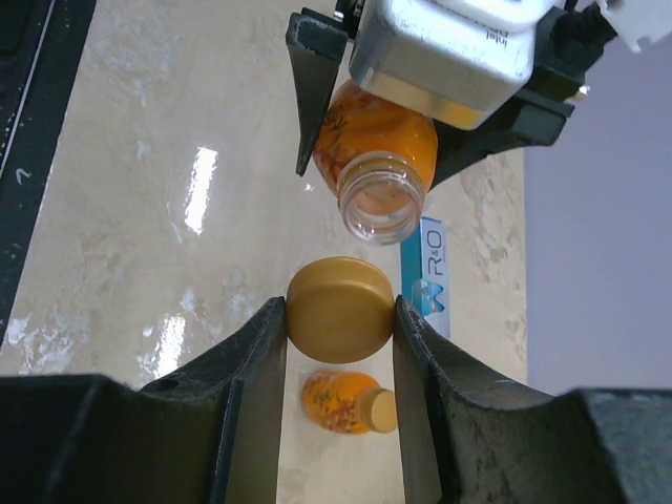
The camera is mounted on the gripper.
Using depth, how far is the point at 340,138 from the cap at 338,310? Reply in plain English.
=> ~10.4 cm
The point at 427,141 is how far from the point at 188,111? Reply in plain English.
=> 33.9 cm
Camera distance of the point at 340,138? Reply in plain English.
=> Estimated at 20.7 cm.
